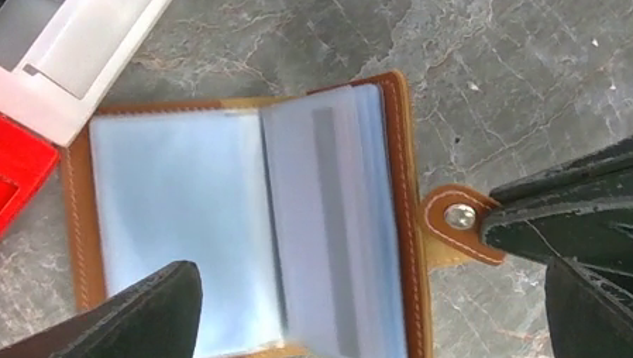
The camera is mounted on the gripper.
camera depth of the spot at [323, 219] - 20.1 cm
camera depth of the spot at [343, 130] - 18.4 cm
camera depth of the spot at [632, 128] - 29.4 cm
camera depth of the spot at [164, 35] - 23.9 cm
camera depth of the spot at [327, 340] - 20.7 cm
